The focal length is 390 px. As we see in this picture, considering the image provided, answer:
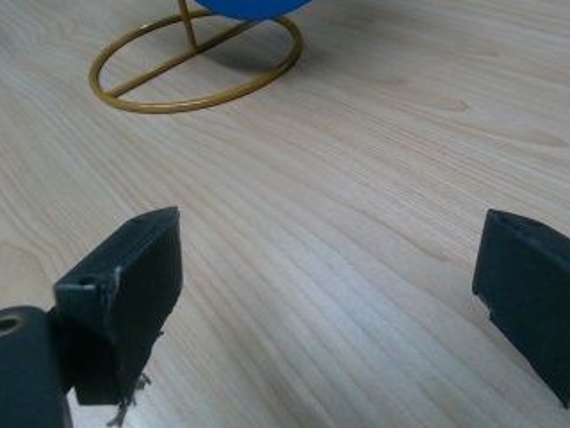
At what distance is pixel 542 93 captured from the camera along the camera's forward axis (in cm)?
21.1

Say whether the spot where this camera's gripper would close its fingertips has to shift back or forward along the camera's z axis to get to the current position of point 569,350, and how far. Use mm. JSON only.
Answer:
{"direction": "back", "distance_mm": 45}

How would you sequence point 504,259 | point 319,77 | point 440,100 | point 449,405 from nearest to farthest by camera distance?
point 504,259 < point 449,405 < point 440,100 < point 319,77

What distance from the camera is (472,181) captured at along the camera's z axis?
0.173 meters

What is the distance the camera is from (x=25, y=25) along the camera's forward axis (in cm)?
38.5

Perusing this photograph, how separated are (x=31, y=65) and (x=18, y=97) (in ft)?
0.182

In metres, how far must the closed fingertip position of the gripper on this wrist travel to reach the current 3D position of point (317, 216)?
0.057

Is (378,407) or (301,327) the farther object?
(301,327)

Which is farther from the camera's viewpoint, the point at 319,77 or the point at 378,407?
the point at 319,77

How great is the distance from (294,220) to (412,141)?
7.7 centimetres

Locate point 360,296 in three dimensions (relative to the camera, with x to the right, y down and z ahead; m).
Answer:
(0.027, 0.030, 0.140)

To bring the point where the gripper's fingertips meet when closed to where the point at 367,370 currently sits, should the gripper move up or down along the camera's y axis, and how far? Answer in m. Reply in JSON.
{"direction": "down", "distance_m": 0.043}

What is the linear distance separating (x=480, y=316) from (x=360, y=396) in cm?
4.9

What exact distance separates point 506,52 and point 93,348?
280 millimetres

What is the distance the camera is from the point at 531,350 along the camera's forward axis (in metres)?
0.077

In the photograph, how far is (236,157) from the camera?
0.203 m

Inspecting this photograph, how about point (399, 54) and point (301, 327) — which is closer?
point (301, 327)

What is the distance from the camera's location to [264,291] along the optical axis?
0.146 meters

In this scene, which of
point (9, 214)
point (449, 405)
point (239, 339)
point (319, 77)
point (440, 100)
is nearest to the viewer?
point (449, 405)

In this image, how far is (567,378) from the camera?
68 mm

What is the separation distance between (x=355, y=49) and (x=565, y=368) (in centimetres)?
24.9

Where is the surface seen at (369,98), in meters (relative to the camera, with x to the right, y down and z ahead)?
(0.050, -0.067, 0.226)

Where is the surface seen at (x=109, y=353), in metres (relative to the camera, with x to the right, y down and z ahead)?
(-0.030, 0.024, 0.067)

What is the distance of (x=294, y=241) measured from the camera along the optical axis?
0.527 feet

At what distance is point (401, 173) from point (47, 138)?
21.0cm

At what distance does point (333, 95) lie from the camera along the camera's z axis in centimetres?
23.4

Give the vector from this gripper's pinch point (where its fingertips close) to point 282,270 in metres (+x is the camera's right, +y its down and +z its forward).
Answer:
(-0.011, 0.016, 0.039)
